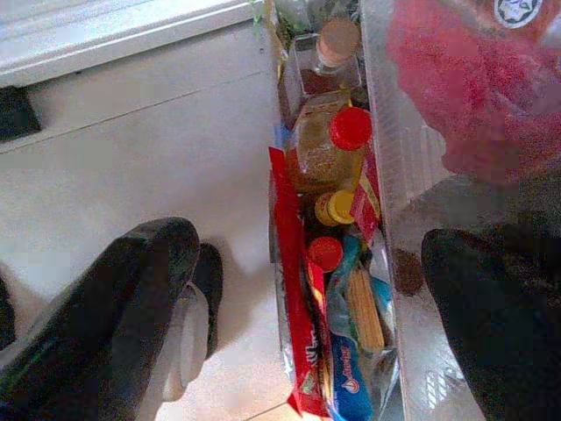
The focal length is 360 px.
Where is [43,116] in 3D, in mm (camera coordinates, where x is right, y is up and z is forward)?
(-402, 153, 600)

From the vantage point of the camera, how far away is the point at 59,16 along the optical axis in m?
0.526

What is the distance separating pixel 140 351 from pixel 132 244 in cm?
2.1

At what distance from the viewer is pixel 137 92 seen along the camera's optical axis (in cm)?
61.9

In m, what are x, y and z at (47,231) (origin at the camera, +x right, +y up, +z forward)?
(-0.395, -0.042, 0.601)

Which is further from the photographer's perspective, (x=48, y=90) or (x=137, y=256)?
(x=48, y=90)

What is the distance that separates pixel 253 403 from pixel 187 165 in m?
0.438

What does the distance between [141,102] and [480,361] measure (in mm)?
654

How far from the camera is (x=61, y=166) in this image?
0.604 meters

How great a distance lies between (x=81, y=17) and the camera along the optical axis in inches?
20.83

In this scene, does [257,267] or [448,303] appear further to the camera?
[257,267]

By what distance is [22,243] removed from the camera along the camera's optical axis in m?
0.595

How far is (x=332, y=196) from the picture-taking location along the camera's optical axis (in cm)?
30.7

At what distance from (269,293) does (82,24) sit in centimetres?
51.8

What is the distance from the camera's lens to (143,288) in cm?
6.9

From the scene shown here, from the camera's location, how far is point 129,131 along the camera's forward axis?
0.618m

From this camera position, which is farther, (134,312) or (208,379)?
(208,379)

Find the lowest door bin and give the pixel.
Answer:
(386, 246)
